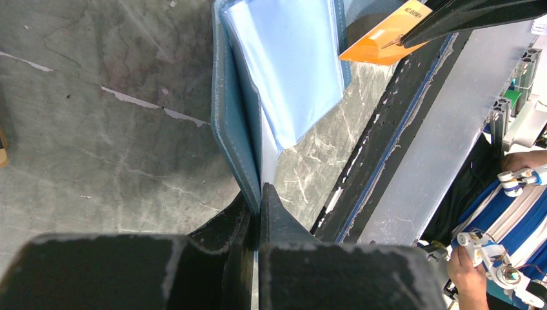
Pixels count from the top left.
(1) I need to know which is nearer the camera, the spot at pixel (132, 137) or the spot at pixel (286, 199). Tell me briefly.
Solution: I'd say the spot at pixel (132, 137).
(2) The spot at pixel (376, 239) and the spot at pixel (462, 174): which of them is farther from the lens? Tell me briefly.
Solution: The spot at pixel (462, 174) is deeper.
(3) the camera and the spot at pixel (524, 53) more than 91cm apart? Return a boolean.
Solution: false
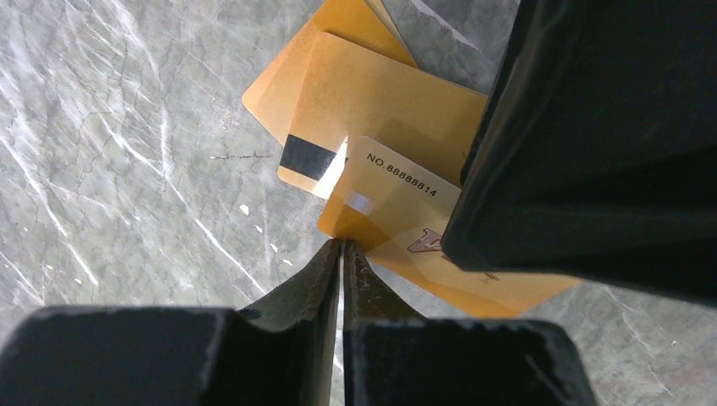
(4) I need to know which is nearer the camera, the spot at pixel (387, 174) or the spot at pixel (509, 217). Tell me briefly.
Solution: I'd say the spot at pixel (509, 217).
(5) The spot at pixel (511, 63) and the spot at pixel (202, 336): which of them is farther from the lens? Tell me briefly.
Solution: The spot at pixel (511, 63) is deeper.
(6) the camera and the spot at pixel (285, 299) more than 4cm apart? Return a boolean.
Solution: true
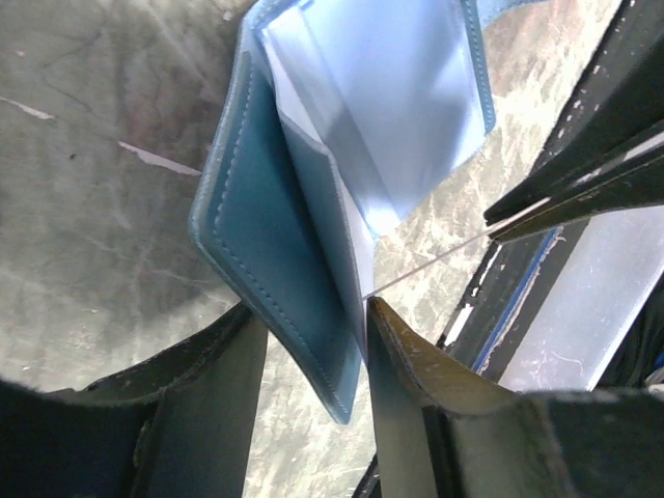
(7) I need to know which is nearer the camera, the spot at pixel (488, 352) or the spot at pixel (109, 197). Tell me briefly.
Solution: I'd say the spot at pixel (109, 197).
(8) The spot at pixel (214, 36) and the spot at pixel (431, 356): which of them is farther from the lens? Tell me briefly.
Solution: The spot at pixel (214, 36) is deeper.
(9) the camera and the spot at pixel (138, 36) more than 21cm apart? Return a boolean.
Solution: false
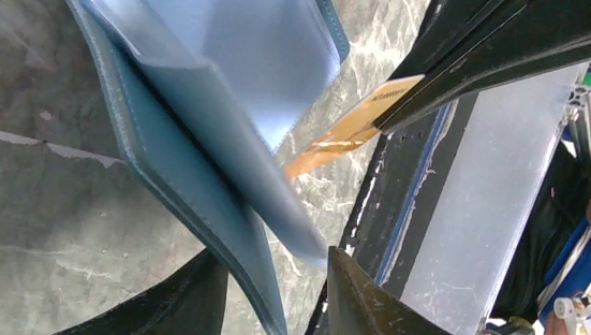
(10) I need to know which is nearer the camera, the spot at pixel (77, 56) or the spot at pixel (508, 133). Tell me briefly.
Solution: I'd say the spot at pixel (77, 56).
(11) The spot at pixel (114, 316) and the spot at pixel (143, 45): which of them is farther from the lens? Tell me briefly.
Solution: The spot at pixel (143, 45) is deeper.
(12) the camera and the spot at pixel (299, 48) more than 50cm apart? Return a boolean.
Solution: false
